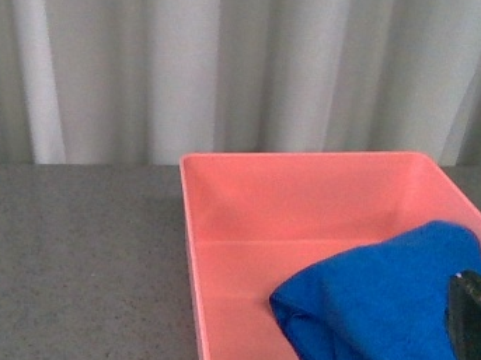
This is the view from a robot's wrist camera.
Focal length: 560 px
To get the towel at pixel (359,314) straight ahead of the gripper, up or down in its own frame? Down
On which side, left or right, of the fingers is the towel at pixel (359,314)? Right
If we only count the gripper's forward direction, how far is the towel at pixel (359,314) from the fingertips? ~21.2 cm
